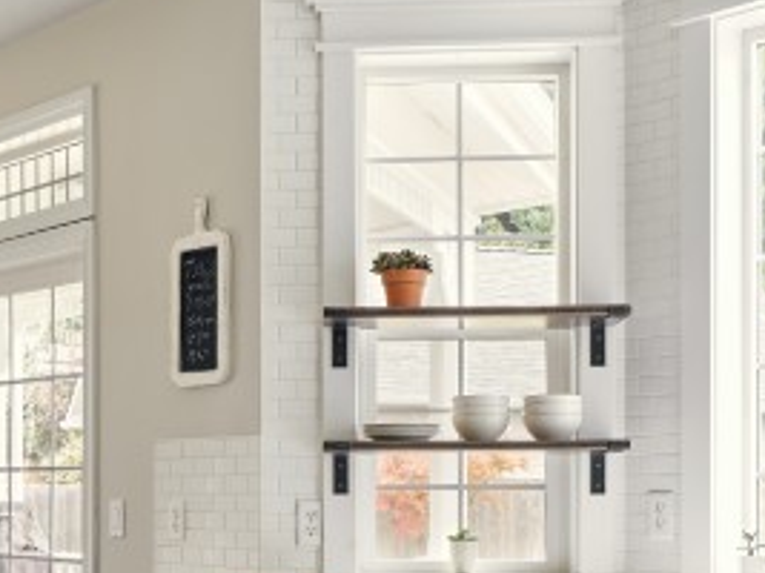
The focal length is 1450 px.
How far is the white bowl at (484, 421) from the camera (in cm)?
409.0
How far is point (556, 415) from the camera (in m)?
4.06
